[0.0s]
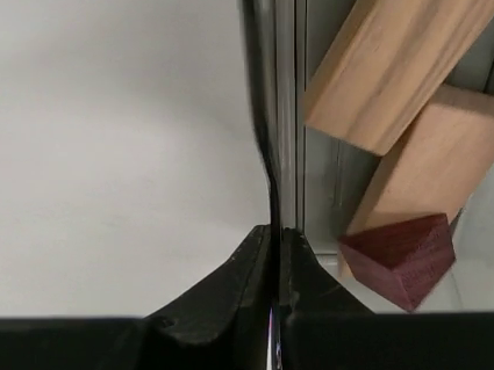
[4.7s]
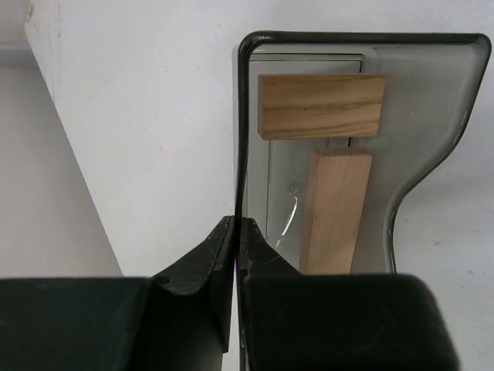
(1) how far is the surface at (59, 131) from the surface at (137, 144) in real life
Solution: 33.5cm
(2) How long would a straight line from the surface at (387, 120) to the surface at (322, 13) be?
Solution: 7.3cm
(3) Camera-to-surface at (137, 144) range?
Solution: 35.1cm
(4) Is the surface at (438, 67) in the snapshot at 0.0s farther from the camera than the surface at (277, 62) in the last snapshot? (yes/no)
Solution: No
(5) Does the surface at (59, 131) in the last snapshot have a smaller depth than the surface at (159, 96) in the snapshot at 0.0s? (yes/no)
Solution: No
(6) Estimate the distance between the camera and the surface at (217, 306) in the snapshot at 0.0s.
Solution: 8.3cm
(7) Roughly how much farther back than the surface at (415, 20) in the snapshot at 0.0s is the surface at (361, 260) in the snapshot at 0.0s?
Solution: 5.3cm
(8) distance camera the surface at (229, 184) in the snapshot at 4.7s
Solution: 26.3cm
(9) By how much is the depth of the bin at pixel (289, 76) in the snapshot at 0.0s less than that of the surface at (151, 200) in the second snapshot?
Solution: 21.0cm
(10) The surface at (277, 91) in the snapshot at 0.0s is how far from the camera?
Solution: 15.9cm
